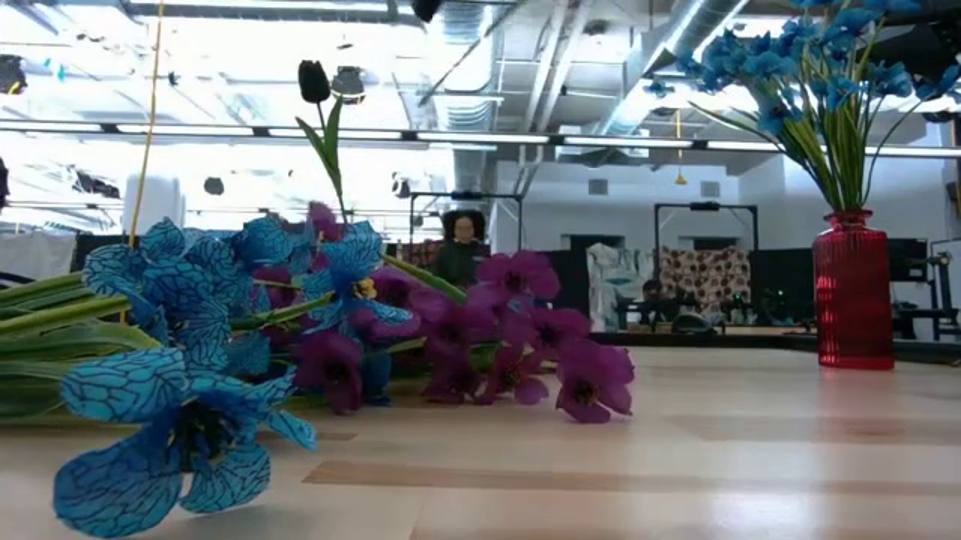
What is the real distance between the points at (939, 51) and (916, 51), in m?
0.017
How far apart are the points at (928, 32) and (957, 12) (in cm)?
7.2
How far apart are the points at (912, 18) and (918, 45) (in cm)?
6.4
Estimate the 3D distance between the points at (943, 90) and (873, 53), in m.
0.090
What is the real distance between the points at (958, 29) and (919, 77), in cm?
6.3
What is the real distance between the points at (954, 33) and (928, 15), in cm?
7.9
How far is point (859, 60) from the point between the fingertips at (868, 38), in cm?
2.4
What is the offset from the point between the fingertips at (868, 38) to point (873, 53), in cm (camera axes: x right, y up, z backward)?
1.8, -0.6, -1.7
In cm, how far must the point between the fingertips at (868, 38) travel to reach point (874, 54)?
2.6
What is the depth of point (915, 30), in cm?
44.9
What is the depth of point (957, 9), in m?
0.382
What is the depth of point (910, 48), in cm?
44.4
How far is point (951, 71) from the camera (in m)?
0.466
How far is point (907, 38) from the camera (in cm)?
44.8
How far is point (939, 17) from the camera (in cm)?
39.1
